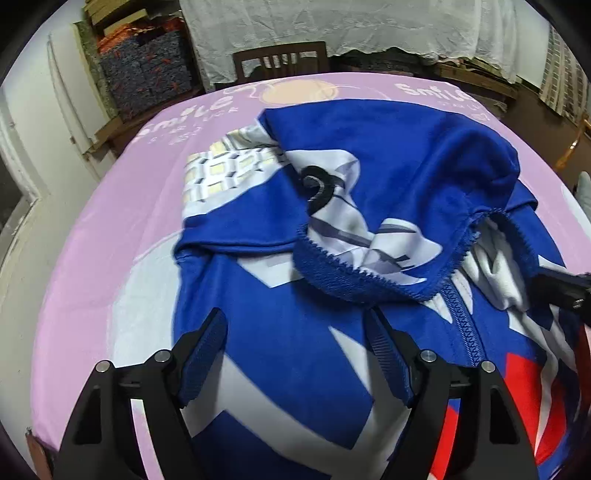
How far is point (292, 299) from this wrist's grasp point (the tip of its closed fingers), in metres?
0.007

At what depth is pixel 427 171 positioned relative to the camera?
0.116 meters

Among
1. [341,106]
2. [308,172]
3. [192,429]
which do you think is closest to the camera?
[192,429]

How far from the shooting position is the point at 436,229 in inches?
4.67

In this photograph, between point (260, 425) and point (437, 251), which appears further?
point (437, 251)

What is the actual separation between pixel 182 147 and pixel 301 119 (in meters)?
0.219

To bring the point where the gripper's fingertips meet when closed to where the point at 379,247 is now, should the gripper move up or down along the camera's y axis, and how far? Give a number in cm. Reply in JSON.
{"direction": "up", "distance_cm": 3.7}

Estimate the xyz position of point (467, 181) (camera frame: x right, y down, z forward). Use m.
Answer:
(0.118, -0.048, 0.120)

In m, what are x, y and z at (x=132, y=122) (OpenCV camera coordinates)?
(-0.915, -0.716, 0.859)

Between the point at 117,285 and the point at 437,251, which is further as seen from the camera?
the point at 117,285

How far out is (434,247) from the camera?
11.4cm

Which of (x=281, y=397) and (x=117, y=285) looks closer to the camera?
(x=281, y=397)

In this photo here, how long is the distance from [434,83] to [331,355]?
0.710 metres

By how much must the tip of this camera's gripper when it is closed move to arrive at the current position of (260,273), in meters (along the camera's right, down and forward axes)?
(-0.024, -0.020, 0.014)

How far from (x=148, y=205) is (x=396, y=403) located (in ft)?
0.917

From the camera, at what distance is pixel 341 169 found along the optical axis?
0.130 m

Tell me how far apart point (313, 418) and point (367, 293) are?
67 millimetres

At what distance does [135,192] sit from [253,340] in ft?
0.840

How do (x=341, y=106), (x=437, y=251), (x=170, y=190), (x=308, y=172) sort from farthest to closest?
1. (x=170, y=190)
2. (x=341, y=106)
3. (x=308, y=172)
4. (x=437, y=251)

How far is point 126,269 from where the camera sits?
6.32 inches

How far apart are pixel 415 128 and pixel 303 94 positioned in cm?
29.4

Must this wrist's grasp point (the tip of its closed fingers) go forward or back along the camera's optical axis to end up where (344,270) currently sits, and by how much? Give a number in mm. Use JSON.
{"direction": "back", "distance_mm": 34}

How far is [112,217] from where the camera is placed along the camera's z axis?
212 millimetres

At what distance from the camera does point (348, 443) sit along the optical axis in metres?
0.078

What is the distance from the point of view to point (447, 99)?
358mm

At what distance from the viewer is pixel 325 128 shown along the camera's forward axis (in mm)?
160

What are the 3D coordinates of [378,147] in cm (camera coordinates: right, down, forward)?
(5.8, -7.3, 14.2)
